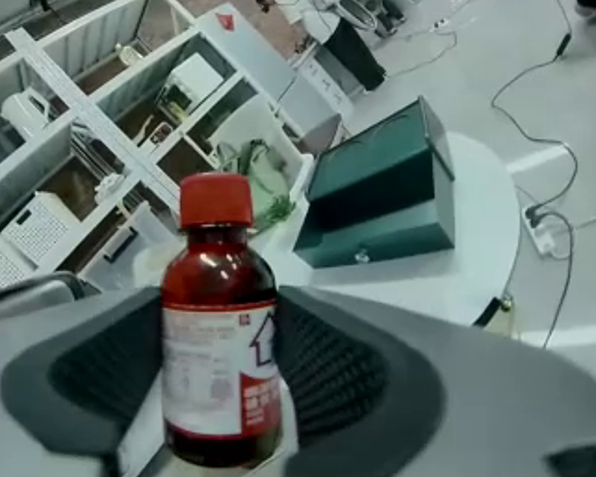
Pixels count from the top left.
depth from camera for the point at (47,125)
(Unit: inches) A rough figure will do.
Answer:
about 33 in
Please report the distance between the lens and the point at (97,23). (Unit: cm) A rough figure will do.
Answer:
about 97 cm
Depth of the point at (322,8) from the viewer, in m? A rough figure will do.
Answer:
about 1.91 m
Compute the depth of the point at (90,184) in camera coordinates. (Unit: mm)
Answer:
about 1415 mm
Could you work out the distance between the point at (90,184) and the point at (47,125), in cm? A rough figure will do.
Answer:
about 62 cm
